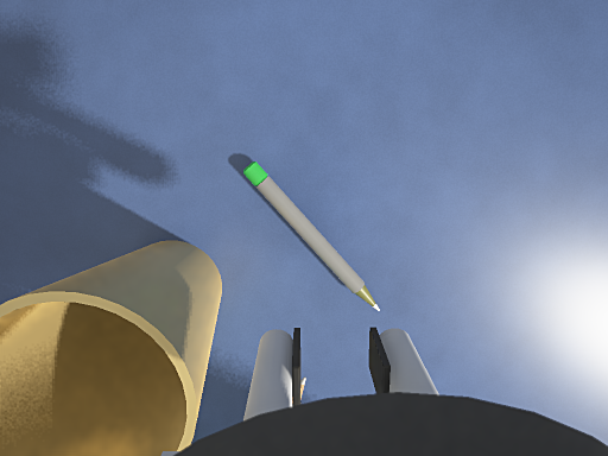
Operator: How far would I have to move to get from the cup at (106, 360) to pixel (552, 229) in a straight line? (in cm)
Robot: Approximately 22.6 centimeters.
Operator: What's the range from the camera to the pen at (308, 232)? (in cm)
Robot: Approximately 19.6 centimeters.
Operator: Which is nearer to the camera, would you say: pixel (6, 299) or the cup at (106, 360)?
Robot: The cup at (106, 360).
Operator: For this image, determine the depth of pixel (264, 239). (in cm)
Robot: Approximately 20.6 centimeters.
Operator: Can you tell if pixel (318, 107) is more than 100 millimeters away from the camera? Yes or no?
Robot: Yes.
